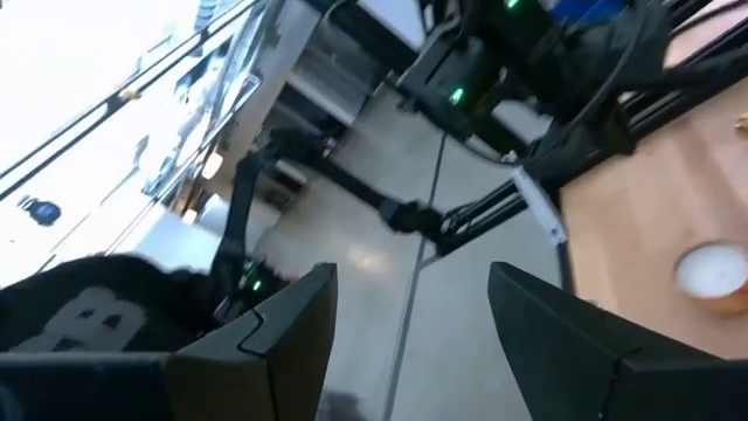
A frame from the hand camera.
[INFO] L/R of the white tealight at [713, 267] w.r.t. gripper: right
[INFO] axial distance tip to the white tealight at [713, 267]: 19.7cm
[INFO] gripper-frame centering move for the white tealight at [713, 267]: right: 28.6cm, then down: 10.5cm
